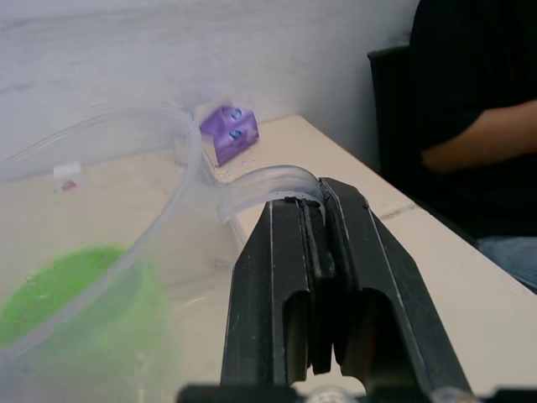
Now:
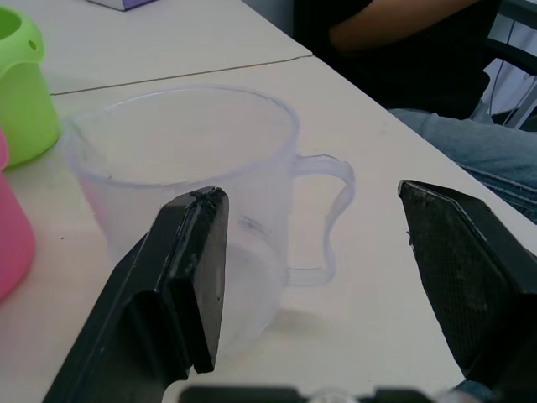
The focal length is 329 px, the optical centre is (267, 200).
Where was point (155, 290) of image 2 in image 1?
on the gripper
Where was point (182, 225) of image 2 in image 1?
on the gripper
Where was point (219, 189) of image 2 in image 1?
on the gripper
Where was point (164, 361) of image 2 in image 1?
on the gripper
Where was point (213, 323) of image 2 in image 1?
on the gripper
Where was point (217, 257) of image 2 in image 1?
on the gripper
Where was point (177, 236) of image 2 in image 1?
on the gripper
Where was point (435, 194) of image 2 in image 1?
on the gripper
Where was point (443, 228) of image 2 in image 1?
on the gripper
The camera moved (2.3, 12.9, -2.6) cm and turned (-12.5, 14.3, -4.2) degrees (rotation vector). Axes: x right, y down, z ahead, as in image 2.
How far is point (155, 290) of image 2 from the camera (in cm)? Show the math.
Match in image 1: it moves with the camera, so can't triangulate
Depth by eye ≈ 5.6 cm
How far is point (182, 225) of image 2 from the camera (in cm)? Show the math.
Match in image 1: it moves with the camera, so can't triangulate
Depth by eye ≈ 6.9 cm
